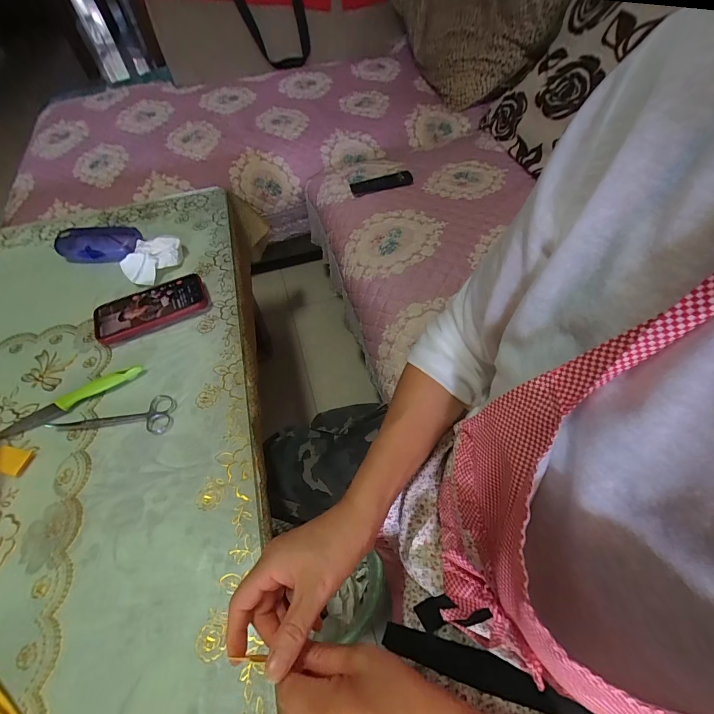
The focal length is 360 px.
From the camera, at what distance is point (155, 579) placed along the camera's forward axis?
0.367 metres

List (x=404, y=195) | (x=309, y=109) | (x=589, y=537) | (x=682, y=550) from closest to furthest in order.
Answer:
(x=682, y=550) → (x=589, y=537) → (x=404, y=195) → (x=309, y=109)

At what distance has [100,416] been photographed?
0.475m

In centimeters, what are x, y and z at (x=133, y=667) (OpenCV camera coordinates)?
(-20.2, 28.1, 32.7)

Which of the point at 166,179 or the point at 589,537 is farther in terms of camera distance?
the point at 166,179

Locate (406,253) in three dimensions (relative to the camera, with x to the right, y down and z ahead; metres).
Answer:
(0.103, -0.215, 0.754)

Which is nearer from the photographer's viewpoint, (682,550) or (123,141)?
(682,550)

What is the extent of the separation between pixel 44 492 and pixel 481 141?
1.291 metres

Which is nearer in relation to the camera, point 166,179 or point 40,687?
point 40,687

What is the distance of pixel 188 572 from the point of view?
1.213 ft

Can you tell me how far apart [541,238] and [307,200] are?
96.6 centimetres

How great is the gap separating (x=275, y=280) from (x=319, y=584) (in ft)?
3.811

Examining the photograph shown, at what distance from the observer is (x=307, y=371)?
1.088 m

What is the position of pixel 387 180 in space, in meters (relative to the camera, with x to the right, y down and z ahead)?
(0.078, -0.446, 0.913)

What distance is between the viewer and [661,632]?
16.8cm

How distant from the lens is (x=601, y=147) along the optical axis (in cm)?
18.8

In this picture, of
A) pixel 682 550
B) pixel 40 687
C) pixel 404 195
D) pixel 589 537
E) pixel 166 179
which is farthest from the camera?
pixel 166 179

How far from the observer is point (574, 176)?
0.657 ft

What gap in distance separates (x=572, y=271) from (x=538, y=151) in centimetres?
91.9

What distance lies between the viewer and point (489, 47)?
4.172 feet

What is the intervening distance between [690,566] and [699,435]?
2.24 inches

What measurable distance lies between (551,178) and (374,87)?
4.713 feet

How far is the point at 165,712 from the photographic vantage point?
30.9cm
